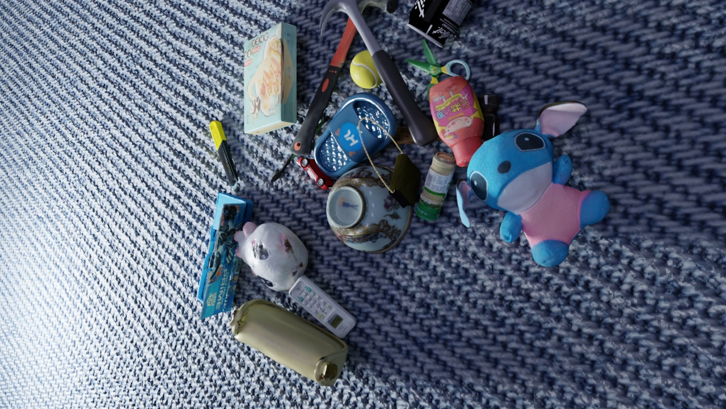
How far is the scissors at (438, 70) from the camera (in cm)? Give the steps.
Edges: (406, 59), (470, 77)
Physical span across the view: about 11.1 cm
Apparent span = sqrt((470 - 406)^2 + (77 - 59)^2) = 66 px
Focal length: about 520 px
Distance from the camera = focal length * physical span / apparent span = 520 * 11.1 / 66 = 87.5 cm
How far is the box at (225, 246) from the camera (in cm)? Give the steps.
Edges: (235, 196), (210, 316)
Physical span across the view: about 25.5 cm
Apparent span = sqrt((235 - 210)^2 + (316 - 196)^2) = 123 px
Distance from the camera = focal length * physical span / apparent span = 520 * 25.5 / 123 = 107.8 cm
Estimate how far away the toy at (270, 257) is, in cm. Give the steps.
Edges: (245, 223), (299, 278)
Physical span across the view: about 14.9 cm
Apparent span = sqrt((299 - 245)^2 + (278 - 223)^2) = 77 px
Distance from the camera = focal length * physical span / apparent span = 520 * 14.9 / 77 = 100.6 cm
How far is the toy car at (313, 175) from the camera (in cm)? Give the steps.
Edges: (301, 156), (329, 188)
Physical span across the view: about 8.2 cm
Apparent span = sqrt((329 - 301)^2 + (188 - 156)^2) = 43 px
Distance from the camera = focal length * physical span / apparent span = 520 * 8.2 / 43 = 99.2 cm
